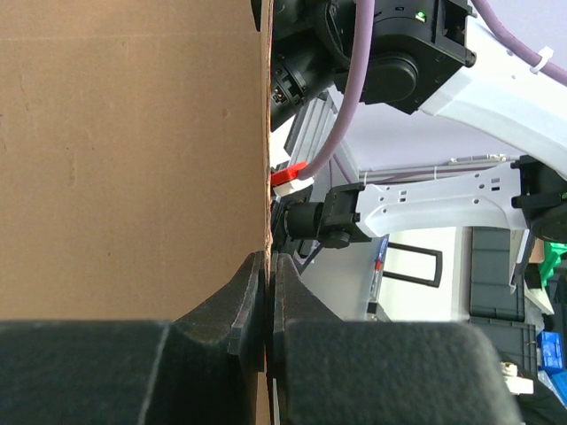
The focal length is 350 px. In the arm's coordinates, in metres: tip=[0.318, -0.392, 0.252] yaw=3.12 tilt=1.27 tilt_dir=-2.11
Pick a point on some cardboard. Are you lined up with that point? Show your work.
Cardboard: at (135, 115)
Spot straight below the gripper: (183, 259)
Gap right in the picture ≈ -0.019 m
Gap up in the picture ≈ 0.075 m
Picture right, in the arm's axes = (cos(yaw), sin(yaw)) = (cos(3.12), sin(3.12)) = (-1.000, 0.022)
Picture up, in the arm's axes = (-sin(yaw), cos(yaw)) = (-0.022, -1.000)
Move = gap right * picture right + gap up * picture up = -0.019 * (-1.000, 0.022) + 0.075 * (-0.022, -1.000) = (0.017, -0.075) m
Goal = tip + move = (0.318, -0.392) + (0.017, -0.075) = (0.335, -0.467) m
Length of the move = sqrt(0.017^2 + (-0.075)^2) = 0.077 m
Lined up (within 0.02 m)? 0.077 >= 0.02, so no
